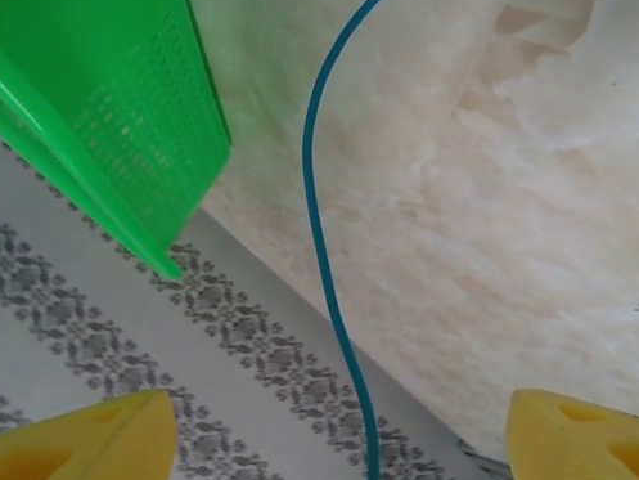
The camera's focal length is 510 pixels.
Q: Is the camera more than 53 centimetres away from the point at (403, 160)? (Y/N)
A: N
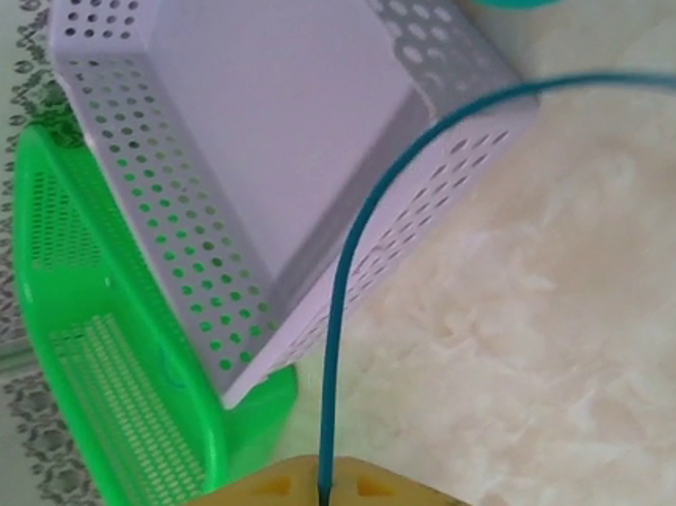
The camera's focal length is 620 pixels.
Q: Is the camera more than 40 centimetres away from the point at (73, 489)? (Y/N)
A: Y
